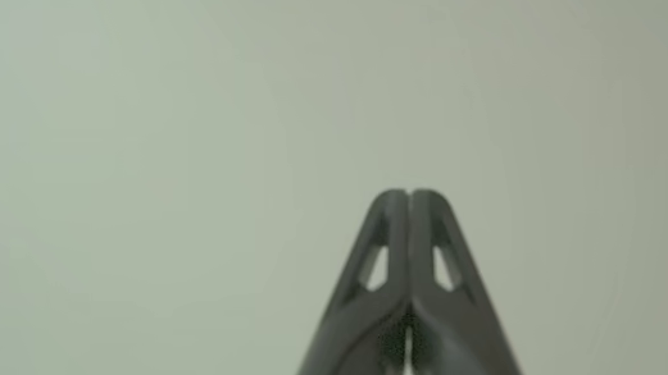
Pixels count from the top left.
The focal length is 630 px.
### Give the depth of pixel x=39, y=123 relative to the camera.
71.8 cm.

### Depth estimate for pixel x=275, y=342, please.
82.7 cm.

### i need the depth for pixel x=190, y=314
81.9 cm.

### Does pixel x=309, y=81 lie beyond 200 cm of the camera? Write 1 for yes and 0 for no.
0

